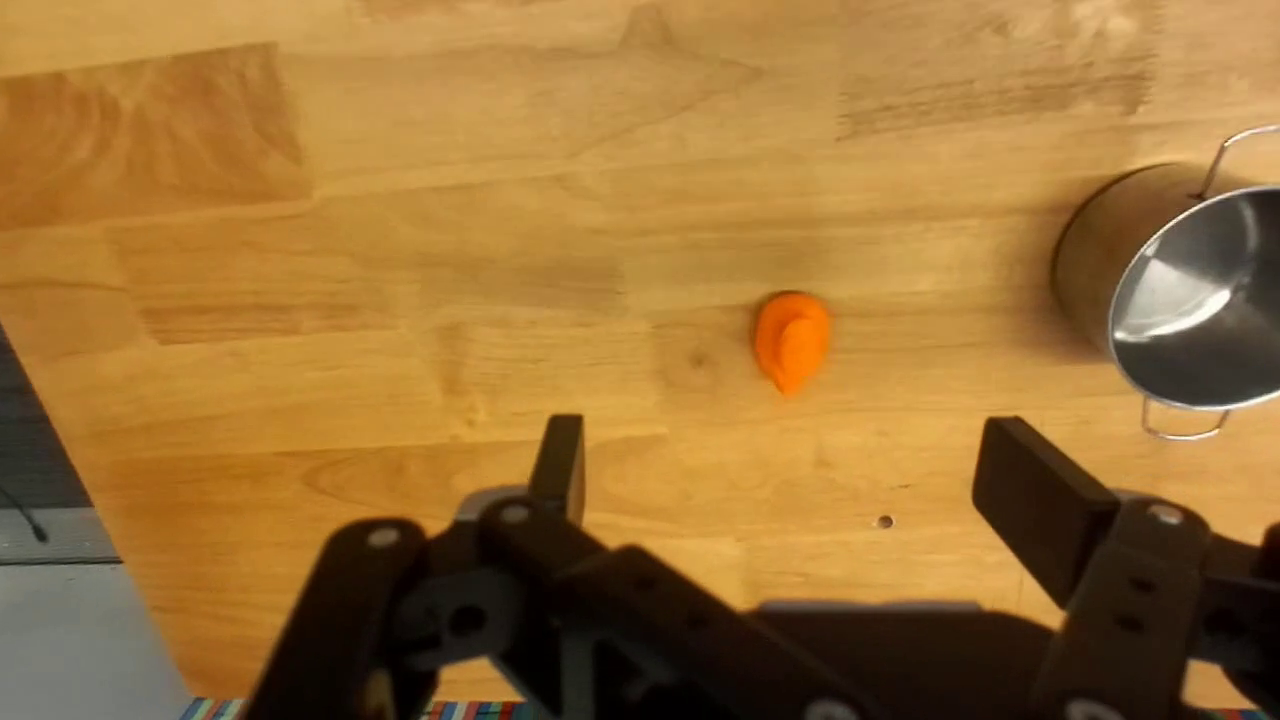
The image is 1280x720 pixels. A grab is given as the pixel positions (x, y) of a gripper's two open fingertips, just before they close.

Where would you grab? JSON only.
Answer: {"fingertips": [[746, 296], [828, 363]]}

